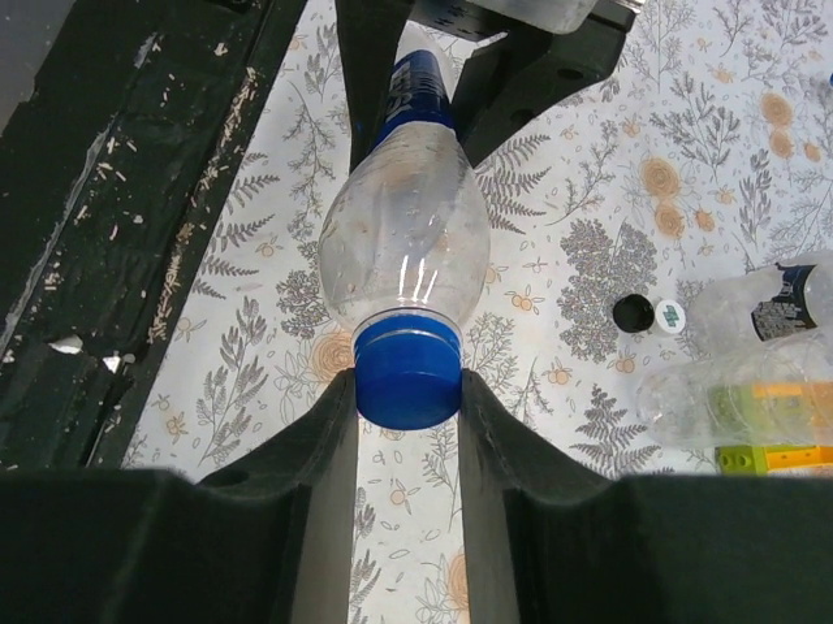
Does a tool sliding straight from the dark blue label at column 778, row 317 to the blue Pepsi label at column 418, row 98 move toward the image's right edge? no
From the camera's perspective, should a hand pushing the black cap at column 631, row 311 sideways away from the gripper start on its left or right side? left
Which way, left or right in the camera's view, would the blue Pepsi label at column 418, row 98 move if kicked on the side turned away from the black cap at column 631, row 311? right
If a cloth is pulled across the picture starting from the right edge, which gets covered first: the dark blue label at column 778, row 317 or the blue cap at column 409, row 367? the dark blue label
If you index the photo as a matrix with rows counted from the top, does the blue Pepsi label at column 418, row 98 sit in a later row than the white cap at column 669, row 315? no
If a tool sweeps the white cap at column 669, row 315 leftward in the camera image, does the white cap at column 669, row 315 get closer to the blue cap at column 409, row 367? yes
